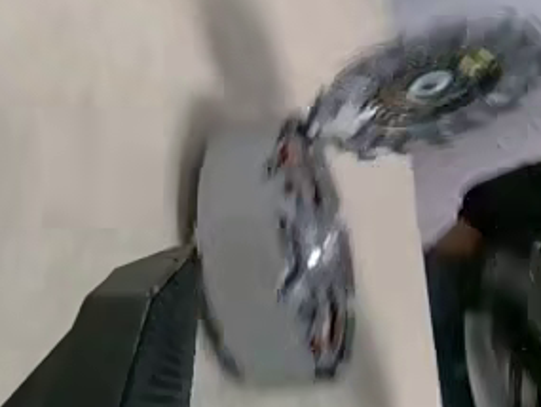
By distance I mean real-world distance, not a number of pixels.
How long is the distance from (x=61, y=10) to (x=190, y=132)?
70 millimetres

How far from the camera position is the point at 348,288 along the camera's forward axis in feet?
0.913

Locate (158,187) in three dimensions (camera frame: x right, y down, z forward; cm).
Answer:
(-3.3, -0.5, 22.0)

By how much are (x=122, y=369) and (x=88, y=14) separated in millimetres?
150

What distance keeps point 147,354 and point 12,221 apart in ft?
0.298

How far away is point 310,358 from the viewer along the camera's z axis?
237mm

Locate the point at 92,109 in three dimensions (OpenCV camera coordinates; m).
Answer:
(-0.046, -0.024, 0.194)

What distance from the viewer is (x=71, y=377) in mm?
71

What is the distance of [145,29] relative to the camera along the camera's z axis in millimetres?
230

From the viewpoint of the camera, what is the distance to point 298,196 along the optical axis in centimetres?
24.5

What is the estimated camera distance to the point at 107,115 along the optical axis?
7.89 inches

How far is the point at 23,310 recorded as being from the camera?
15.3 centimetres

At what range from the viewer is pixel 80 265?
17.6 cm

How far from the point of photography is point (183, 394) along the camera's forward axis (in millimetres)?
96

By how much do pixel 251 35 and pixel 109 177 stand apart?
0.145 metres

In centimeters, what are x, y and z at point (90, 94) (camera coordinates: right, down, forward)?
(-4.6, -2.8, 19.4)
